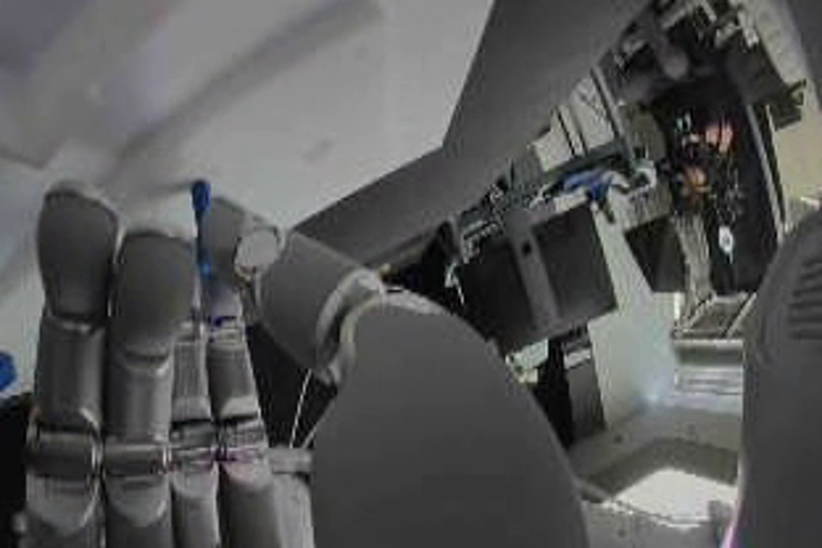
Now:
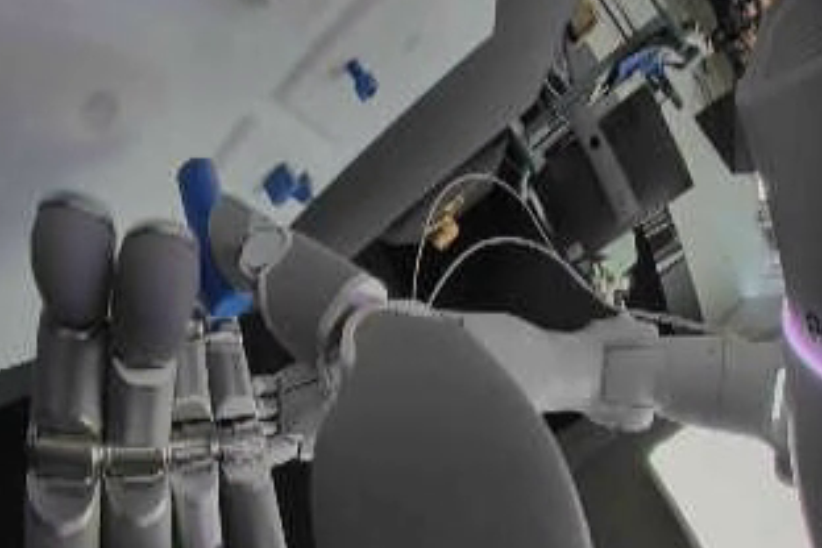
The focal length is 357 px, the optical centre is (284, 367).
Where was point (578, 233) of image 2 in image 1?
[494, 328]
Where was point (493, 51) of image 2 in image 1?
[441, 161]
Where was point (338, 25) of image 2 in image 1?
[176, 119]
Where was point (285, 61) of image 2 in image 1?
[80, 173]
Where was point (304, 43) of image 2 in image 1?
[110, 146]
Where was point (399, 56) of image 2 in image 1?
[300, 162]
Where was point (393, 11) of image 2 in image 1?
[289, 104]
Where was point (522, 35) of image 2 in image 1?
[480, 148]
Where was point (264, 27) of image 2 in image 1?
[13, 132]
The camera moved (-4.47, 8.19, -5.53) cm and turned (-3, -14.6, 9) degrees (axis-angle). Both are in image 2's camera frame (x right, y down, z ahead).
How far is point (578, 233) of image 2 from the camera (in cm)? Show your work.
Match in image 1: (494, 328)
Lens distortion: too large to triangulate
Depth by eye ≈ 98.4 cm
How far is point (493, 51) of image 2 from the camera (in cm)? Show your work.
Match in image 1: (441, 161)
Lens distortion: too large to triangulate
Depth by eye ≈ 26.6 cm
